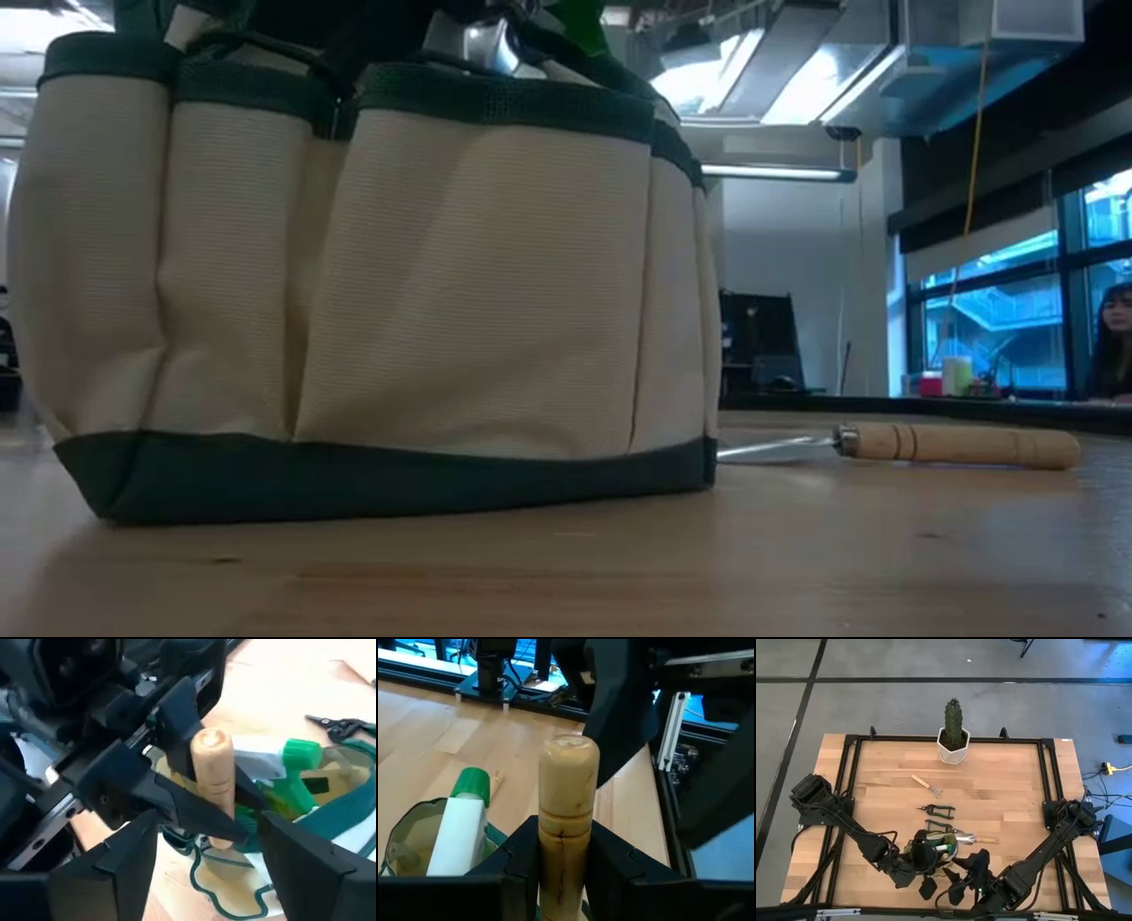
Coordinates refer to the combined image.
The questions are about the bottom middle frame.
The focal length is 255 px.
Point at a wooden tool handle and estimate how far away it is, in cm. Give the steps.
Pixel: (565, 815)
Endpoints: (538, 827), (591, 828)
Span in pixels = √((591 − 538)² + (828 − 827)²) = 53 px
Real span ≈ 1.6 cm
Depth = focal length × real span ÷ span in pixels = 255 × 1.6 ÷ 53 = 7.7 cm
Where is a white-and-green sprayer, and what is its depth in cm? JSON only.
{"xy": [461, 827], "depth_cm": 9.2}
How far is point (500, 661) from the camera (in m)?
0.512
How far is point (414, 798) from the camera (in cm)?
33.9
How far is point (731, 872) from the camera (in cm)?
122.6
